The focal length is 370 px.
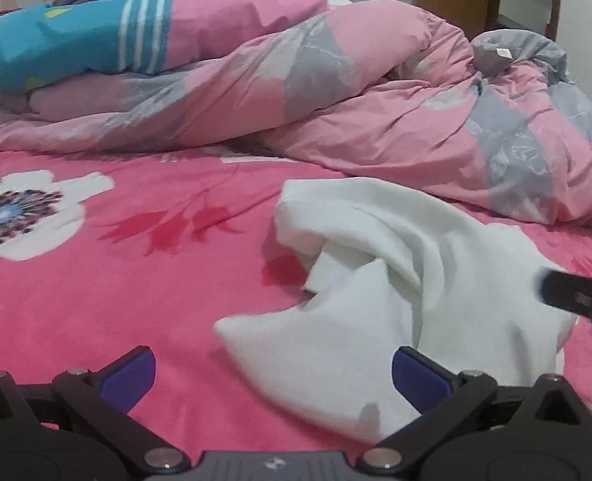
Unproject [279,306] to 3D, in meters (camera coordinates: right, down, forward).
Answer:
(-0.012, 0.048, 0.267)

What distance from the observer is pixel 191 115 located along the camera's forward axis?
492 mm

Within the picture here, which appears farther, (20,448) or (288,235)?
(288,235)

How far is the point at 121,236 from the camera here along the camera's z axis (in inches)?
12.33

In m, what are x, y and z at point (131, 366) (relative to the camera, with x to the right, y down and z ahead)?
(-0.054, 0.041, 0.109)

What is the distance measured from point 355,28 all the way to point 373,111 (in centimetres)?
16.4

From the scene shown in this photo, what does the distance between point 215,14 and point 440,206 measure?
47.2 cm

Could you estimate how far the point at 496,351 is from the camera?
180 mm

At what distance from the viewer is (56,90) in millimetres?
472

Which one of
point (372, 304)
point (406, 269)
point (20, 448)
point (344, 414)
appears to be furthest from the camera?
point (406, 269)

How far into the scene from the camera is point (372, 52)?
58.8cm

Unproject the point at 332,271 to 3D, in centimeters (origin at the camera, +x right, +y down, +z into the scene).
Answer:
(2.4, 2.1, 24.8)

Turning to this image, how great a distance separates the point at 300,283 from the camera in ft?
0.979

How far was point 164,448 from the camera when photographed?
59 mm

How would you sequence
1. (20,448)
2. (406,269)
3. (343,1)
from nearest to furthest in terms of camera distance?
1. (20,448)
2. (406,269)
3. (343,1)

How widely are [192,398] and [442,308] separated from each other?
0.152m

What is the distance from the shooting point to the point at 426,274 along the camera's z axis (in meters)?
0.228

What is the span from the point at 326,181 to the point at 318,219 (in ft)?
0.247

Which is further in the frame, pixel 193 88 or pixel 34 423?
pixel 193 88

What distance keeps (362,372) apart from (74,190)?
37.1cm

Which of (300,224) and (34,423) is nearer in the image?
(34,423)

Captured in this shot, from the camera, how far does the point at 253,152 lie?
606 millimetres

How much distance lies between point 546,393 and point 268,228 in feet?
1.045
